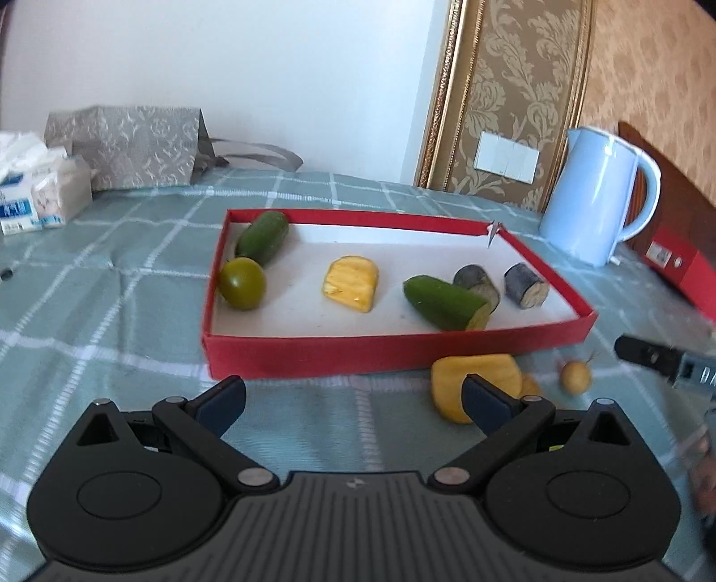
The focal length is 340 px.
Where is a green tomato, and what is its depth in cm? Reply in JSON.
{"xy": [241, 283], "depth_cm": 21.3}
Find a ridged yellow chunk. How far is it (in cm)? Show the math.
Pixel: (351, 290)
Edges: (327, 272), (376, 290)
Apparent span = √((376 − 327)² + (290 − 272)²) = 52 px
True span ≈ 4.0 cm
Depth = focal length × true span / apparent span = 340 × 4.0 / 52 = 26.2 cm
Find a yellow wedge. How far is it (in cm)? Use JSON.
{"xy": [452, 381], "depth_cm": 17.6}
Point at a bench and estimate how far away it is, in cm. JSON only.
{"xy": [112, 287], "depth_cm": 22.3}
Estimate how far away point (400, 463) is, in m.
0.154
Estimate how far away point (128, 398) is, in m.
0.149
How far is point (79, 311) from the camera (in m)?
0.192
